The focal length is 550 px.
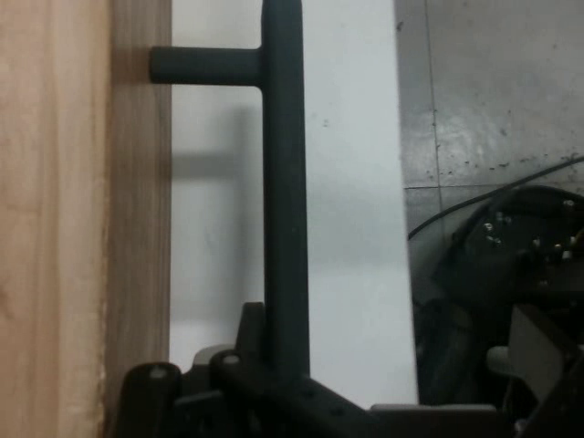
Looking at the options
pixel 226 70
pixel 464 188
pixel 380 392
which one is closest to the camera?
pixel 226 70

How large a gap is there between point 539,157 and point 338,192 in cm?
85.6

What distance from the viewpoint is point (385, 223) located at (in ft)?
0.894

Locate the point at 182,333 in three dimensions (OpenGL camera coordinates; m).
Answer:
(-0.052, -0.054, -0.259)

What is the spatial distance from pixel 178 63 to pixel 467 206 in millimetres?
875

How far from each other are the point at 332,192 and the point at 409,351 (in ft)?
0.279

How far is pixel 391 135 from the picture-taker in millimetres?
279

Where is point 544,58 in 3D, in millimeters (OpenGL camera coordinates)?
(470, 299, -1041)

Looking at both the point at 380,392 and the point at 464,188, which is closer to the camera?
the point at 380,392

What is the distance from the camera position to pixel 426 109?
1009mm

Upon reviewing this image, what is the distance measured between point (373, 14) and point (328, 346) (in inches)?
6.73

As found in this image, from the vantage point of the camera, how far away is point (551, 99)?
102.9 centimetres

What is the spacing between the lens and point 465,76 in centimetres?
102.3

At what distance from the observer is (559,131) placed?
3.348 feet

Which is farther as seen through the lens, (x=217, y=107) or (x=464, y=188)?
(x=464, y=188)

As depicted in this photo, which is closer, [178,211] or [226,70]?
[226,70]

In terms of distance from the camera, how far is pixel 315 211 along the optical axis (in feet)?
0.889

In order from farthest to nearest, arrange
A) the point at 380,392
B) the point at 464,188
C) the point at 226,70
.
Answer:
the point at 464,188, the point at 380,392, the point at 226,70

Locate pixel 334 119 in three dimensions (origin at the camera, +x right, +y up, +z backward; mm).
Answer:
(21, 50, -279)

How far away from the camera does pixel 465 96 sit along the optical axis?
3.338 ft

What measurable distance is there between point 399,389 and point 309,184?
0.107 meters

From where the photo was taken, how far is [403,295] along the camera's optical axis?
0.880 feet
